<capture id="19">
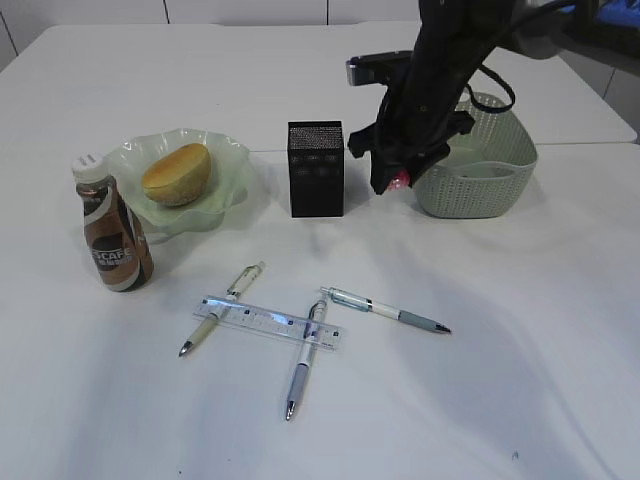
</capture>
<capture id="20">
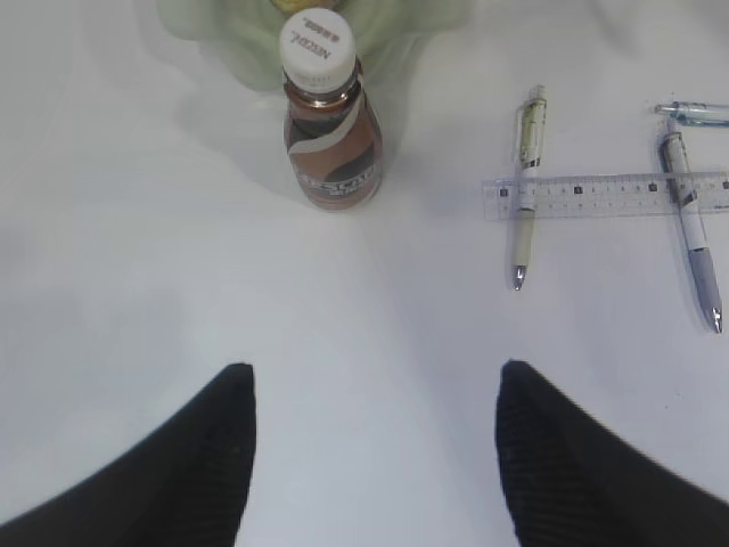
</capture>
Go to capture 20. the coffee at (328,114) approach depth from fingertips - 16.6 centimeters.
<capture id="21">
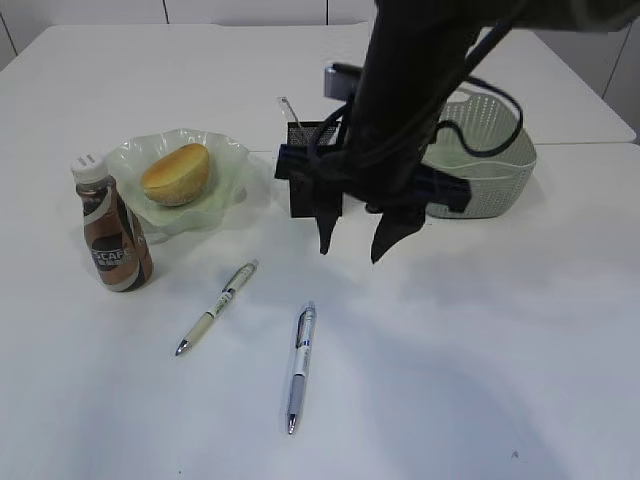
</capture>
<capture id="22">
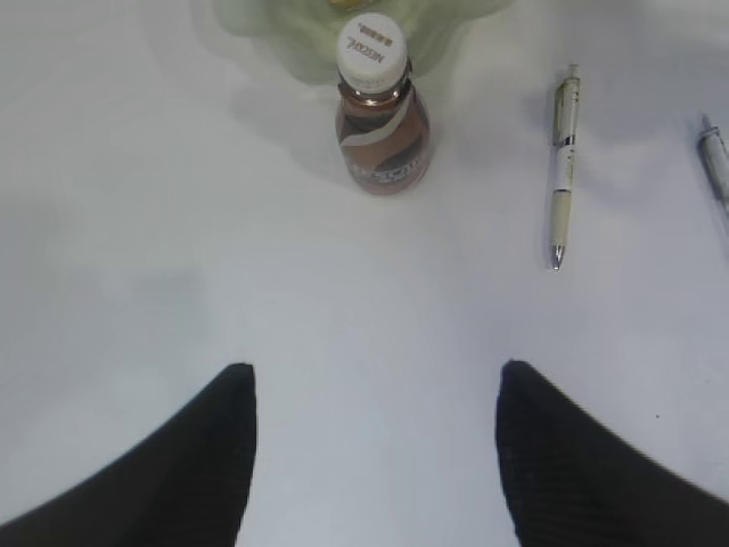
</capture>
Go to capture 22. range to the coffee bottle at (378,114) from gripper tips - 19.2 centimeters.
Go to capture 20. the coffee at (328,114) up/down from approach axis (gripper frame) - 4.0 centimeters up.
